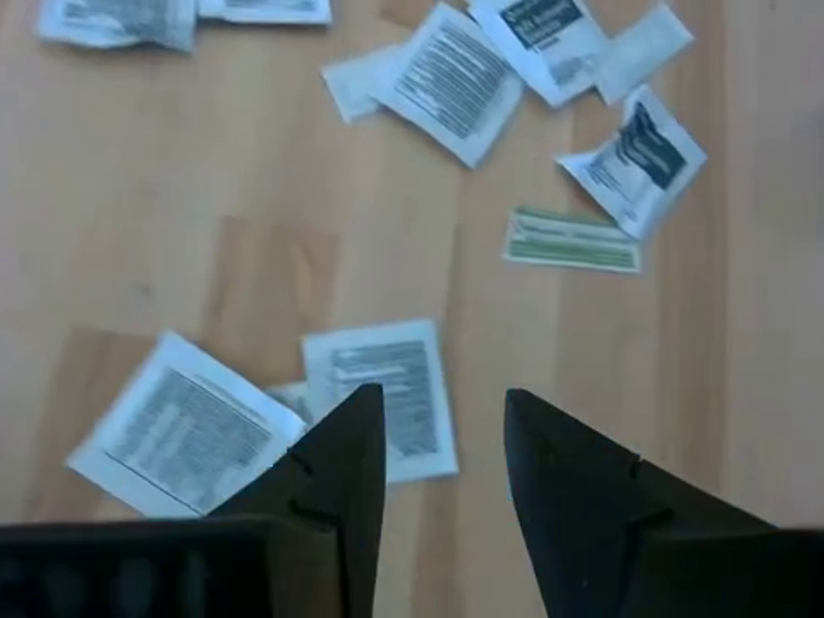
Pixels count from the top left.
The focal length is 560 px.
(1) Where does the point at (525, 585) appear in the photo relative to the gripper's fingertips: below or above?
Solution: below
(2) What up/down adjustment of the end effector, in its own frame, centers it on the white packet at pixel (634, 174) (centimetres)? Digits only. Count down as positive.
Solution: -3.1
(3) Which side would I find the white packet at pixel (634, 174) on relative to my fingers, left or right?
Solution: right
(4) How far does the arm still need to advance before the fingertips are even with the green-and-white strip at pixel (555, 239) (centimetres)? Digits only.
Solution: 12.6
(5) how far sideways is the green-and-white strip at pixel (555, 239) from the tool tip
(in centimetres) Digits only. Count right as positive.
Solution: 5.2
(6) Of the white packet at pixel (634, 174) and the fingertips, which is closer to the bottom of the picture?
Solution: the fingertips
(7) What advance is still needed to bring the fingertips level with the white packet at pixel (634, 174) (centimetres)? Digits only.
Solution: 14.5
